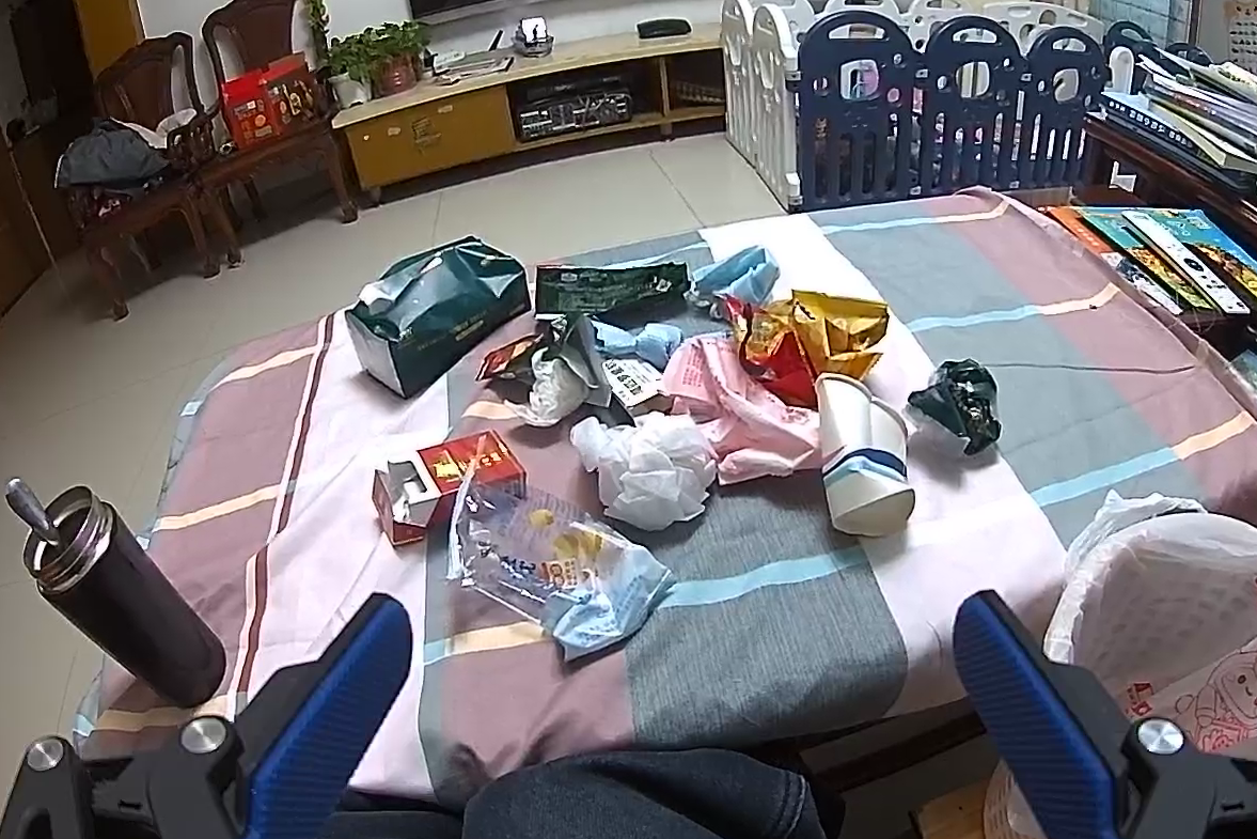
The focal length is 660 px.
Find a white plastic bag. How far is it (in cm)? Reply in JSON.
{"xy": [1166, 602], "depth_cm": 35.3}
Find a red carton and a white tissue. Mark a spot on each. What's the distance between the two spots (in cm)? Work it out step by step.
Red carton: pixel (419, 485), depth: about 41.1 cm
White tissue: pixel (656, 466), depth: about 39.5 cm
Difference across the image: about 16.0 cm
Depth difference = 41.1 - 39.5 = 1.6 cm
Straight-line distance = sqrt(difference across the image^2 + depth difference^2) = sqrt(16.0^2 + 1.6^2) = 16.1 cm
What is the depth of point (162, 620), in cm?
29.8
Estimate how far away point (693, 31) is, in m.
2.305
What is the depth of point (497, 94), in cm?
208.4
